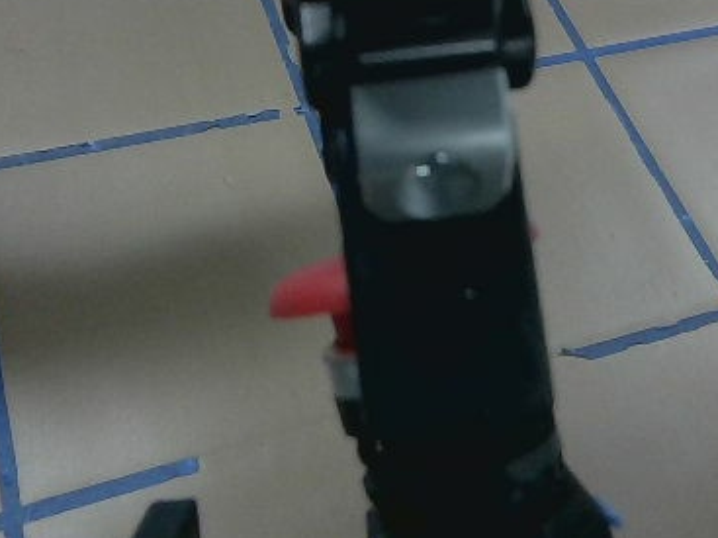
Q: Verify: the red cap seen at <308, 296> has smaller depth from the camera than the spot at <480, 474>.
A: No.
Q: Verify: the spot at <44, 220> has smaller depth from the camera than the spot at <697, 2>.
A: Yes.
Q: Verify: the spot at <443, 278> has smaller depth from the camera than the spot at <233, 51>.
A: Yes.
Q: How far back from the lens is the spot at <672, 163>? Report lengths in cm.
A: 67.9 cm.
